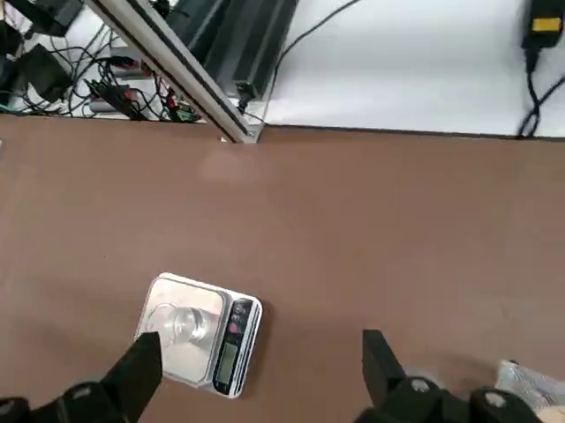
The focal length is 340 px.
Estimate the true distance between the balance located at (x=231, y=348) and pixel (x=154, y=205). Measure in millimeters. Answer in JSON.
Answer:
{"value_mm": 315}
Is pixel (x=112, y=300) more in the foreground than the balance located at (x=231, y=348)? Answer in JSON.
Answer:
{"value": false}
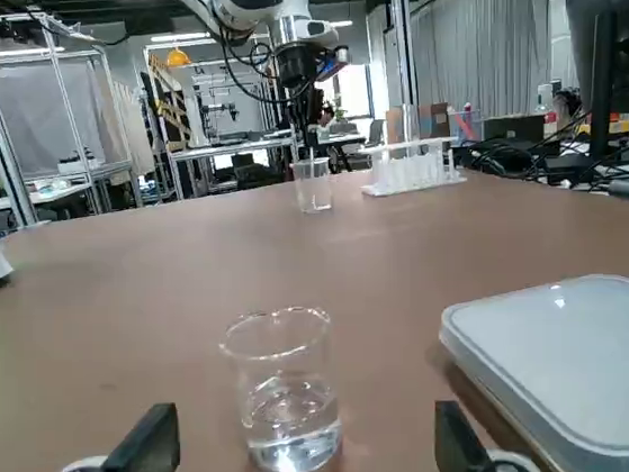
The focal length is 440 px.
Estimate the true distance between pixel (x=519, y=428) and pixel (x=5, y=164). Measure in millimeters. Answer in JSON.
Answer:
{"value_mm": 1409}
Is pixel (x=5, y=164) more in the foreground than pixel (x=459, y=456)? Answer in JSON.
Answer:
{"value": false}
